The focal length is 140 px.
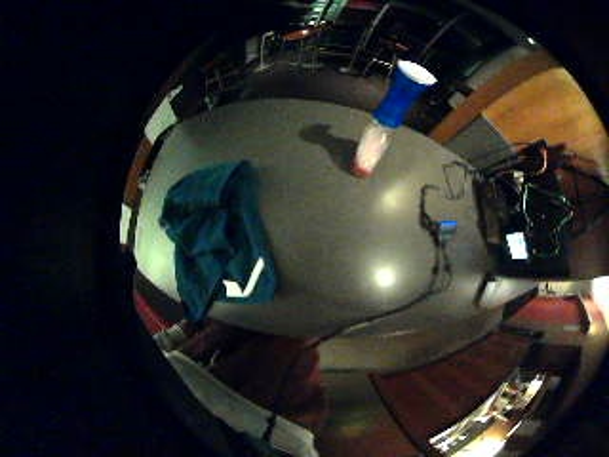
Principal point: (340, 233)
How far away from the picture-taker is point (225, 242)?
206mm
